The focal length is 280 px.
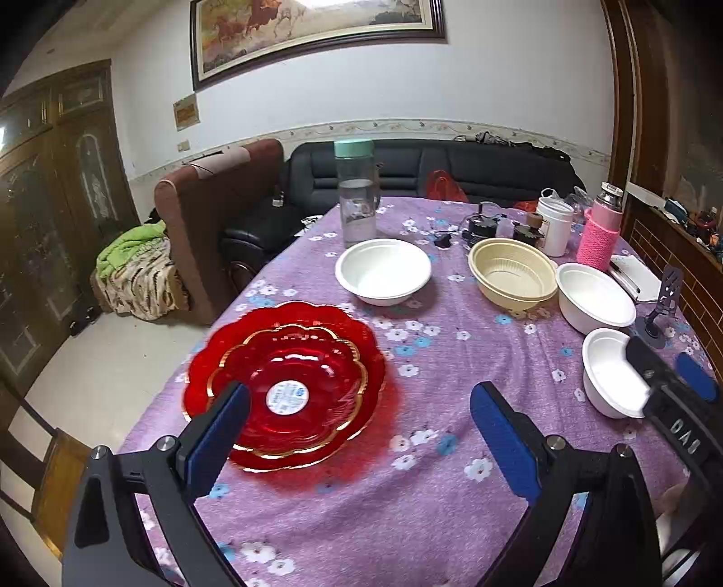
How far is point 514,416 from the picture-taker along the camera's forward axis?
80 millimetres

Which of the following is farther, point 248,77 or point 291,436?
point 248,77

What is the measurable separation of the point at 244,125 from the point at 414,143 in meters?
1.29

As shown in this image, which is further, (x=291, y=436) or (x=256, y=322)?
(x=256, y=322)

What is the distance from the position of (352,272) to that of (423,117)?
1.55m

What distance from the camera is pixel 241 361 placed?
0.29 meters

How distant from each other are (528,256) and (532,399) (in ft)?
0.83

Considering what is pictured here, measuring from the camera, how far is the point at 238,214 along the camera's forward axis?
1.41 m

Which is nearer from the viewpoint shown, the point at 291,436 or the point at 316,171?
the point at 291,436

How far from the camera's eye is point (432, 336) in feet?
1.10

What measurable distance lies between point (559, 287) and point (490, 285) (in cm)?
10.7

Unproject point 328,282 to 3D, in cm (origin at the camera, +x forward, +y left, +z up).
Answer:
(43.9, 5.1, 3.4)

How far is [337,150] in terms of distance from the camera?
1.390 feet

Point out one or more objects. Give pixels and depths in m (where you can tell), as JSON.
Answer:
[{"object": "scalloped red glass plates", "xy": [289, 361]}, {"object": "purple flowered cloth", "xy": [452, 361], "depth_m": 0.302}]

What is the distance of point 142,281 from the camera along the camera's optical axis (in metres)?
1.38

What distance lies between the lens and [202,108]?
1.58 metres

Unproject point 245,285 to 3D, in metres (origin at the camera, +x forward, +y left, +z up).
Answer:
(1.440, 0.635, 0.105)

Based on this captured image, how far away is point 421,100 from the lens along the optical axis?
1.35 m
